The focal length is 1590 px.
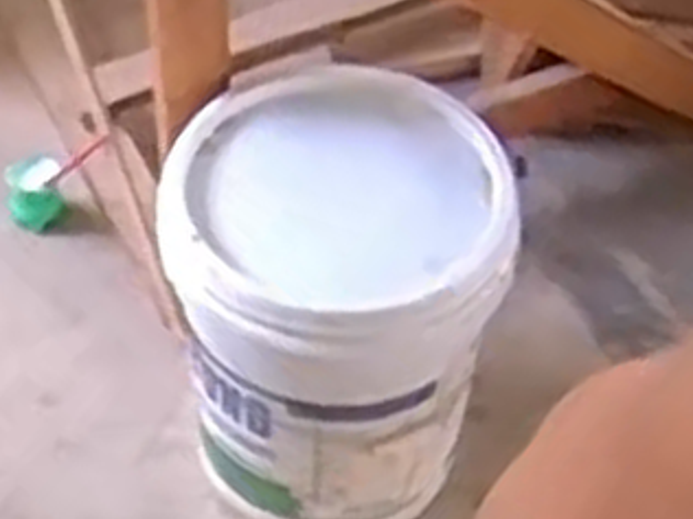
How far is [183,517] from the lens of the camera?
1.579 metres

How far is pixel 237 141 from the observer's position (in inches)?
56.69

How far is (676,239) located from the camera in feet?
6.221

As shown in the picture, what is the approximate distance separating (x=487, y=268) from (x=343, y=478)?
0.851 feet

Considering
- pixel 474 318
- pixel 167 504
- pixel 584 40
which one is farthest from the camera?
pixel 584 40

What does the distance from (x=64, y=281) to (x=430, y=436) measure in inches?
19.50

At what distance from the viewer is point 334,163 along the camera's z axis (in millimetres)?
1474

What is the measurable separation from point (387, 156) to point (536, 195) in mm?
383

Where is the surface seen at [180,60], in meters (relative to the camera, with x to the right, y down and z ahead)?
(-0.148, -0.179, 1.418)

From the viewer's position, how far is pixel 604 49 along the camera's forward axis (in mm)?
1767

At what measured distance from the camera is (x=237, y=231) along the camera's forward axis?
1.450 meters

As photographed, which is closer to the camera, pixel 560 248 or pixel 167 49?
pixel 167 49

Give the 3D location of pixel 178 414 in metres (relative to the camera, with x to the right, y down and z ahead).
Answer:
(-0.174, 0.161, 1.654)

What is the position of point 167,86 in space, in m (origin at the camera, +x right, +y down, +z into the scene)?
(-0.163, -0.158, 1.447)

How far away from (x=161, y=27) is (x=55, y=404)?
0.459 meters

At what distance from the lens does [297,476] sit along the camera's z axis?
1476mm

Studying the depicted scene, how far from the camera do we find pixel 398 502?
1.530 m

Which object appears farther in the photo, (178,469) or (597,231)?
(597,231)

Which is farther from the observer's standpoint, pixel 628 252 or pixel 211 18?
pixel 628 252

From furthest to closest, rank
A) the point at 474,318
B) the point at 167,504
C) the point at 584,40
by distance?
the point at 584,40 → the point at 167,504 → the point at 474,318

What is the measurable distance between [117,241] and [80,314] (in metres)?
0.090

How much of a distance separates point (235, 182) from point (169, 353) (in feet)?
0.987

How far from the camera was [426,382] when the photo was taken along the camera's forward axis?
1398 millimetres
